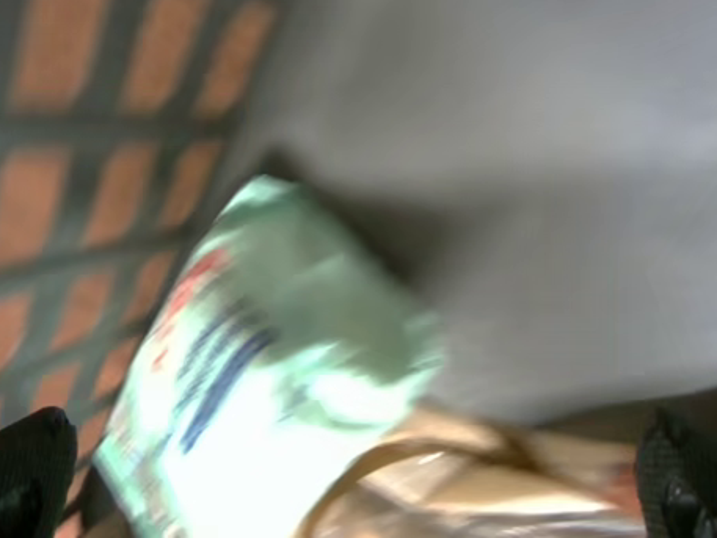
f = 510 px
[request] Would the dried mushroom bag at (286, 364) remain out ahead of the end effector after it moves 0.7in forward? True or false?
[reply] true
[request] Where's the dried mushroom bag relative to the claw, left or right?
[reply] Going by the photo, left.
